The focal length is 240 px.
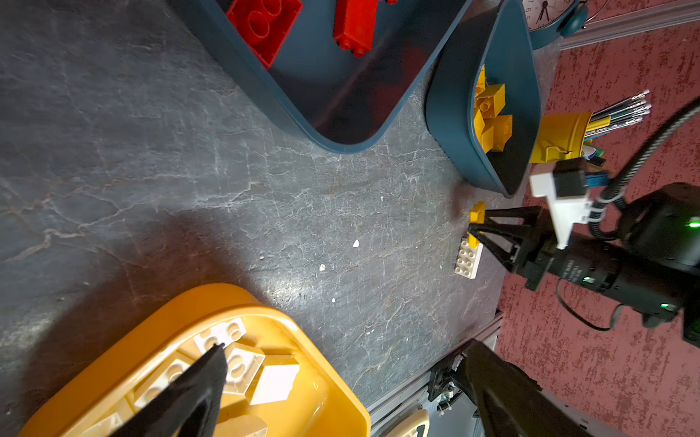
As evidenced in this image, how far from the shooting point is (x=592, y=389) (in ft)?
1.989

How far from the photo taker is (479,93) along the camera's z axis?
0.344m

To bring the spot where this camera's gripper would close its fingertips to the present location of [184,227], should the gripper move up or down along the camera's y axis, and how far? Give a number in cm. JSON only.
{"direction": "up", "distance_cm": 4.4}

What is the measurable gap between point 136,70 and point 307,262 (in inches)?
6.86

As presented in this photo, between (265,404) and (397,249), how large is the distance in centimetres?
21.5

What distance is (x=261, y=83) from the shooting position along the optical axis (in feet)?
0.389

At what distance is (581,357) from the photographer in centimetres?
62.2

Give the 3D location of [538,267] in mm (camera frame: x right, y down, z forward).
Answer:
(236, 59, 303)

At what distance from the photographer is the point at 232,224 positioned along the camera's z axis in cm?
18.6

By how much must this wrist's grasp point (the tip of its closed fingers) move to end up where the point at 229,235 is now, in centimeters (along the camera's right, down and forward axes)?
(-8.8, -3.7, 9.2)

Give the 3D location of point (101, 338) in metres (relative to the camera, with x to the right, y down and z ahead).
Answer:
(-0.149, 0.069, 0.149)

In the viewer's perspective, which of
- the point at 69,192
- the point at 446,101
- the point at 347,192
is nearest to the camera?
the point at 69,192

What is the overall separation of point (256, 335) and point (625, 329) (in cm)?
82.0

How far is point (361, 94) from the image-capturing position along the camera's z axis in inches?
8.37

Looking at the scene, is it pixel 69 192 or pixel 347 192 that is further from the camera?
pixel 347 192

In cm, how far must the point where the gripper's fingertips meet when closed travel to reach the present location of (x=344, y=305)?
19.6

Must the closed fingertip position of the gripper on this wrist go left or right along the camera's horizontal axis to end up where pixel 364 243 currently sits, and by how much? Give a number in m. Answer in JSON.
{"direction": "right", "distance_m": 0.021}

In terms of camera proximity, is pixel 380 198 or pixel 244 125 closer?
pixel 244 125

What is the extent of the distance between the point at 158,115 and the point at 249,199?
0.238ft

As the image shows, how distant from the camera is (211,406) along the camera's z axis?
0.084m

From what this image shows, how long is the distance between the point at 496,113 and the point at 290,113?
0.356 metres

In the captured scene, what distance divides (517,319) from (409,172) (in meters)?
0.683

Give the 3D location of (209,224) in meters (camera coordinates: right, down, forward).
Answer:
(-0.098, 0.005, 0.175)

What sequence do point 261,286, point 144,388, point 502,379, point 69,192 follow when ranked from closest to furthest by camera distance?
point 502,379 → point 69,192 → point 144,388 → point 261,286

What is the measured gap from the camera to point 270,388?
21.5cm

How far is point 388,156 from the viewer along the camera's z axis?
0.284 m

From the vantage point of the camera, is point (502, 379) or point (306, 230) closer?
point (502, 379)
